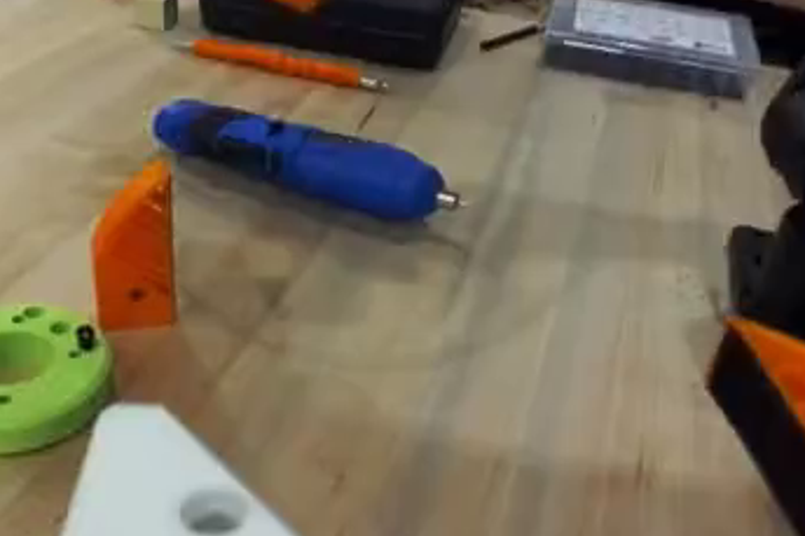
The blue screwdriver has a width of 1.7 inches.
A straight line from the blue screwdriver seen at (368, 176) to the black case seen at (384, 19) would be 11.3 inches long.
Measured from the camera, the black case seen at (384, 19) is 30.1 inches away.
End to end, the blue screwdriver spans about 8.7 inches.
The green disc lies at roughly 16.0 inches from the camera.
